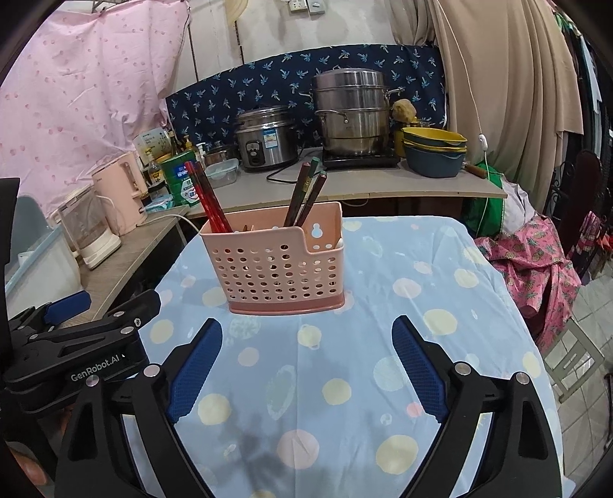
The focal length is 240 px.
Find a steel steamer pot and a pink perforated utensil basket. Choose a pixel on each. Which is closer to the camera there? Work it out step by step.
Steel steamer pot: at (352, 99), depth ≈ 64.2 cm
Pink perforated utensil basket: at (271, 270), depth ≈ 30.6 cm
Depths: 30.6 < 64.2
Closer to the camera: pink perforated utensil basket
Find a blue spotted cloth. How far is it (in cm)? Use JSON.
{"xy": [307, 405], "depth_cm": 23.7}
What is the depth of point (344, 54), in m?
0.782
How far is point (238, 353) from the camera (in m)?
0.303
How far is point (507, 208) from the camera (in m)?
0.649
